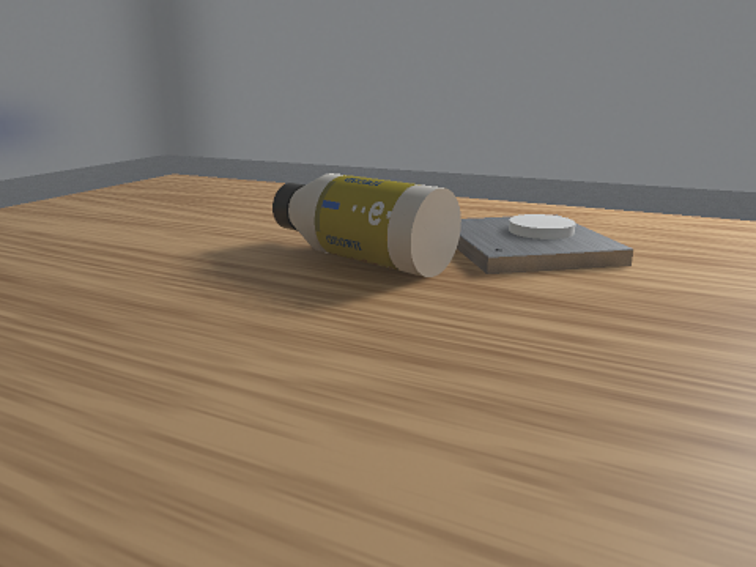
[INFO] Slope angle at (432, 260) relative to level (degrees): 90°
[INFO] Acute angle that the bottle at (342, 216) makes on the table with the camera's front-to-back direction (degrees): 51°
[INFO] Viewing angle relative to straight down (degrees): 71°
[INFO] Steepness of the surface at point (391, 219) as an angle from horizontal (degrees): 67°
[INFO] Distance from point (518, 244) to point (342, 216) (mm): 105 mm
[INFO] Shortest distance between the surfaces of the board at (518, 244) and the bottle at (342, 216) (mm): 13 mm
